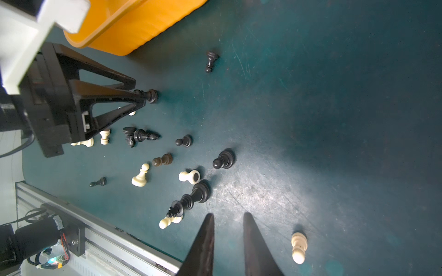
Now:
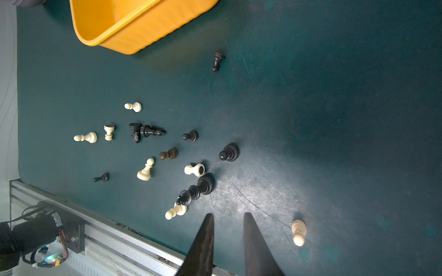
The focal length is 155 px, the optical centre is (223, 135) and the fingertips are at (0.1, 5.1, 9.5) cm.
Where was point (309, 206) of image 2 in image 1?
[310, 218]
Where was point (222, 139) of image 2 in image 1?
[217, 144]
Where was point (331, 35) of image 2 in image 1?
[335, 29]
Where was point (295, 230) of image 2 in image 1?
[295, 245]
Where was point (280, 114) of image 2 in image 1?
[279, 118]
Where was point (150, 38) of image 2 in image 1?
[142, 37]
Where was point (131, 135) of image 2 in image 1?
[126, 139]
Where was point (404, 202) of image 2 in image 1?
[418, 218]
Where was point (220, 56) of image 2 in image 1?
[213, 55]
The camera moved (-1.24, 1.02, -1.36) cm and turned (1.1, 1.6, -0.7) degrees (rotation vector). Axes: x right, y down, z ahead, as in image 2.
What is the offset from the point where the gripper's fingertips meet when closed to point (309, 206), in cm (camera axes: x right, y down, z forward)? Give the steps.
Same point in image 1: (310, 218)
Lens distortion: small
With the camera's turn undone = (310, 218) rotated by (-1.1, -1.6, 0.7) degrees = (304, 222)
Parallax in y = 222 - 206 = 16 px
Pixels from centre = 222 - 135 = 87 px
Depth = (focal length * move down - pixels from centre * move ahead) / parallax = (155 * 1.02 - 87 * (-1.36)) / 16 = (158.1 - (-118.32)) / 16 = 276.42 / 16 = 17.3 cm
Right of the camera ~ 9.6 cm
Down from the camera ~ 7.4 cm
From the fingertips = (right, down, depth) - fingertips = (9.6, 7.4, 17.3) - (0.1, 5.1, 9.5) = (9.5, 2.3, 7.8) cm
Between the fingers? no
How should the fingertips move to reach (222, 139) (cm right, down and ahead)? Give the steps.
Same point in image 1: (217, 144)
Lens distortion: small
With the camera's turn undone = (217, 144) rotated by (-1.1, -1.6, 0.7) degrees = (213, 147)
Parallax in x = 213 - 222 = -9 px, too small to triangulate
Depth ~ 22.1 cm
Right of the camera = (x - centre x) * depth / focal length = (222 - 223) * 22.1 / 155 = -0.1 cm
Down from the camera = (y - centre y) * depth / focal length = (139 - 135) * 22.1 / 155 = 0.6 cm
From the fingertips = (right, down, depth) - fingertips = (-0.1, 0.6, 22.1) - (0.1, 5.1, 9.5) = (-0.2, -4.5, 12.6) cm
Between the fingers? no
